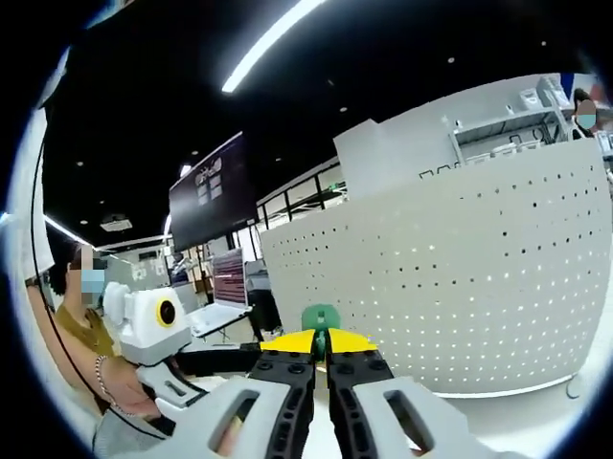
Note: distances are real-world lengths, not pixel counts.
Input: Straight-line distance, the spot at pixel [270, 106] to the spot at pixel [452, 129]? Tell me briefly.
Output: Best guess: 2.18 m.
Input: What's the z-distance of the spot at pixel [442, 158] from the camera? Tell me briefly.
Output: About 2.12 m from the camera.
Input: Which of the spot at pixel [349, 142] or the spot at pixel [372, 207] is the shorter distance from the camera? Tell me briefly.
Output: The spot at pixel [372, 207], I think.
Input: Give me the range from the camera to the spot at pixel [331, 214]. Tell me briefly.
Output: Maybe 0.34 m.
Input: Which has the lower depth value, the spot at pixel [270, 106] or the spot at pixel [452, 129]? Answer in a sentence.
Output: The spot at pixel [452, 129] is closer to the camera.
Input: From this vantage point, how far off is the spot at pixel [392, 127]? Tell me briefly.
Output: Approximately 2.50 m.
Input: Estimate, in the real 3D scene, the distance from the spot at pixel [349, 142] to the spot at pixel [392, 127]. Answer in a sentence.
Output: I'd say 0.71 m.
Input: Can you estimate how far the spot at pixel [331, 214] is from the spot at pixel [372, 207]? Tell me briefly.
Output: ~0.08 m
